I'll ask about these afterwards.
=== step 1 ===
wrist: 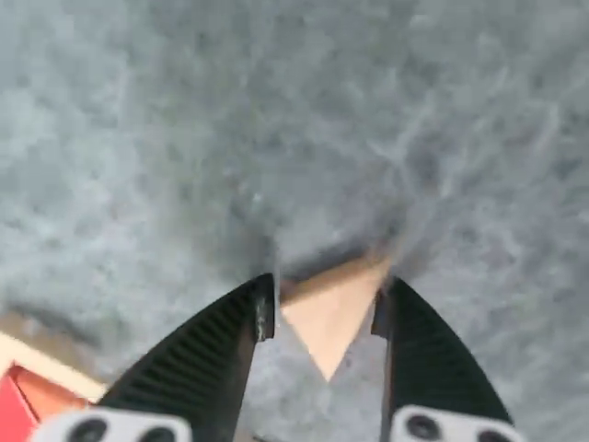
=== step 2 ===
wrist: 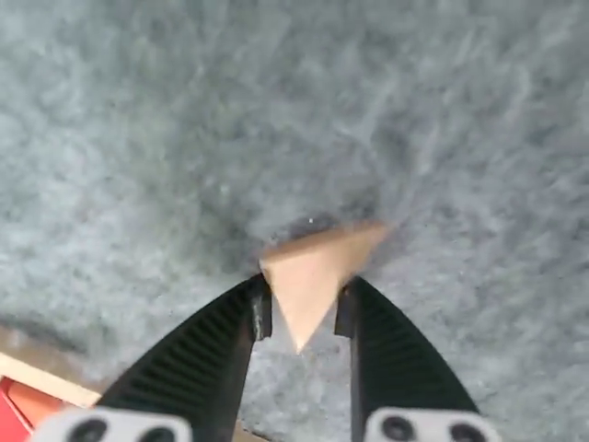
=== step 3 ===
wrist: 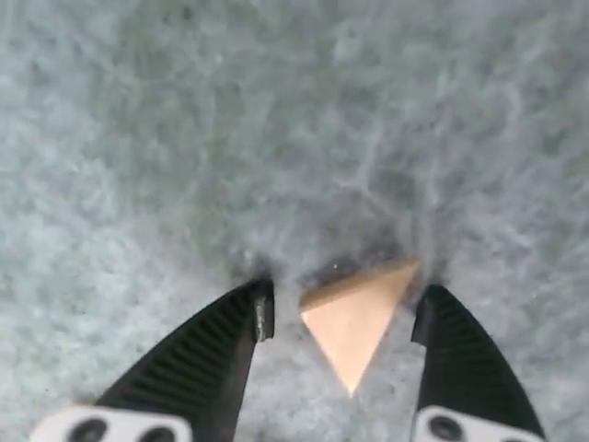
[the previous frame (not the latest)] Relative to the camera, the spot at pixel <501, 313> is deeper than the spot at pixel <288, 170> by 2.1 cm.
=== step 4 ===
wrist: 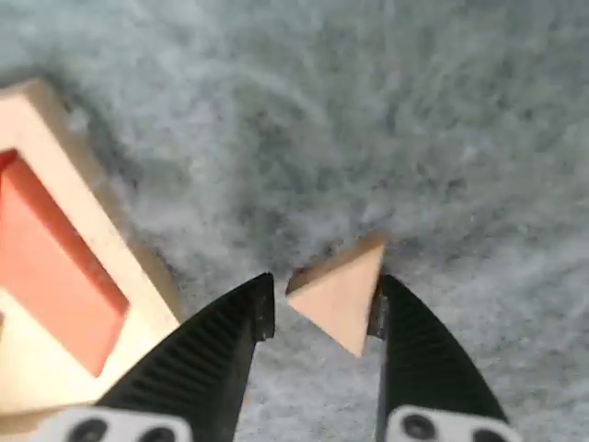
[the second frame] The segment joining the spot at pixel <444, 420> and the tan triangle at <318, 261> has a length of 4.9 cm.
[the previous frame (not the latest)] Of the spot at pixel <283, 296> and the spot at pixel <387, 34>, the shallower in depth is the spot at pixel <387, 34>.
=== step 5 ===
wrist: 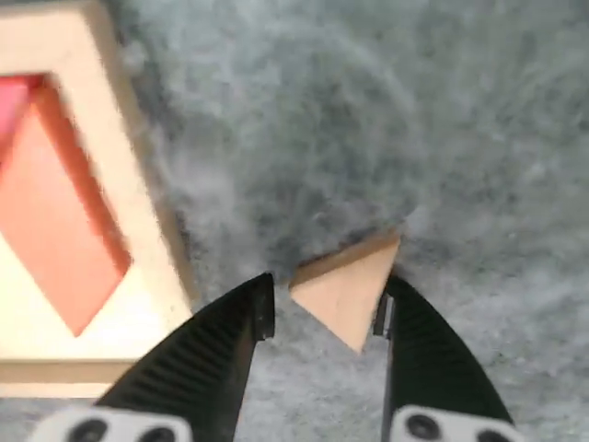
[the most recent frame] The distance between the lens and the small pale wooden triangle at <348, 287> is 10.8 cm.
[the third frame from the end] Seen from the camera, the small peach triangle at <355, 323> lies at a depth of 11.4 cm.
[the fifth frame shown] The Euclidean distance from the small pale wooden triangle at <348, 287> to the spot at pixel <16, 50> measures 8.6 cm.
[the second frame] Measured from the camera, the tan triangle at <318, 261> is 11.1 cm away.
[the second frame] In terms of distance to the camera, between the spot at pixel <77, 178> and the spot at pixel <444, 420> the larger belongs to the spot at pixel <77, 178>.
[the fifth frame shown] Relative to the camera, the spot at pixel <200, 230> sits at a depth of 10.8 cm.
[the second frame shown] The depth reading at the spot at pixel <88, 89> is 9.9 cm.
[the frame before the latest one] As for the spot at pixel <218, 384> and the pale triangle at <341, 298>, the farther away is the pale triangle at <341, 298>.
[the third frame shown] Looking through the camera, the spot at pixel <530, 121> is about 9.6 cm away.
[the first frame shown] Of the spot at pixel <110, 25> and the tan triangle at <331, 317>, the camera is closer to the spot at pixel <110, 25>.
